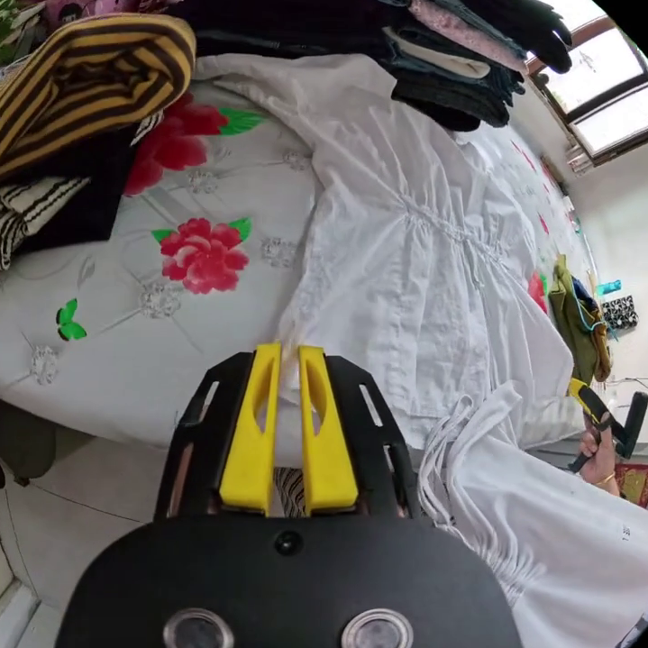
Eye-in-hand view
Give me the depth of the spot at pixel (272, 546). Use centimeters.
4.0 cm
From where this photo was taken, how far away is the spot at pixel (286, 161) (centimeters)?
29.7 cm
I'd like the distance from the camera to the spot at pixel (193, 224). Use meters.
0.233 m
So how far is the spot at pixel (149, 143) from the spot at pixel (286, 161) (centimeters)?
18.2 cm
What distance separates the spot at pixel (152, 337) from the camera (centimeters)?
19.0 cm
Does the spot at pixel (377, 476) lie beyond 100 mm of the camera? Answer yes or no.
no
